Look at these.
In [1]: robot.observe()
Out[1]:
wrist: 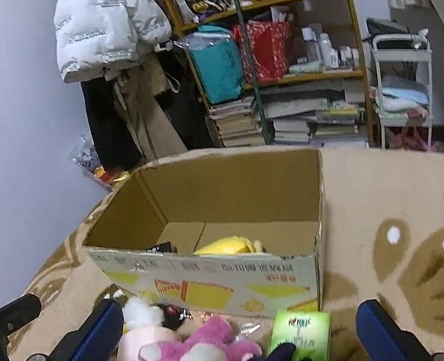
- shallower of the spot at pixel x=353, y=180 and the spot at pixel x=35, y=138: The spot at pixel x=353, y=180
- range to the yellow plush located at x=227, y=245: 11.6 inches
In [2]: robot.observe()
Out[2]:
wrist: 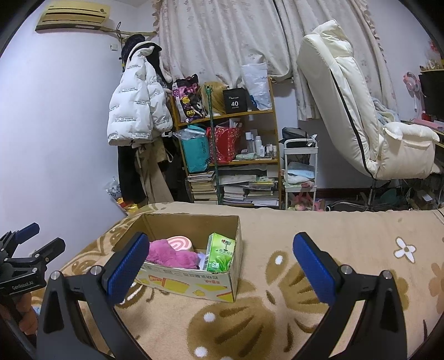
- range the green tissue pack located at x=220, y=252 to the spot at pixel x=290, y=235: 8.9 inches
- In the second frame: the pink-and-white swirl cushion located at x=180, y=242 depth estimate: 14.4 inches
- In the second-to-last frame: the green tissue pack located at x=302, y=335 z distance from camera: 8.2 inches
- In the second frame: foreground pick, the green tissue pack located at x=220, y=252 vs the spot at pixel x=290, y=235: The green tissue pack located at x=220, y=252
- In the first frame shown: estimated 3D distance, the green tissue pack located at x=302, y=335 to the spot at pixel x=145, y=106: 45.7 inches
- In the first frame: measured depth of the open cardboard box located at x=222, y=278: 8.9 inches
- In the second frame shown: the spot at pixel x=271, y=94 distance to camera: 36.5 inches
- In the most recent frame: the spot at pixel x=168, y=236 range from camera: 16.3 inches
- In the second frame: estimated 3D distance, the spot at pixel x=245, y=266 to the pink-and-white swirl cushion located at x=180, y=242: 6.2 inches
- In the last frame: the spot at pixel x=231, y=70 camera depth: 40.0 inches
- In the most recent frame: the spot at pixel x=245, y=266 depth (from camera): 13.8 inches
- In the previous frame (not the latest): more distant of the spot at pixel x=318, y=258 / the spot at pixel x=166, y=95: The spot at pixel x=166, y=95
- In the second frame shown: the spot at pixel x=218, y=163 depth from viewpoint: 45.4 inches
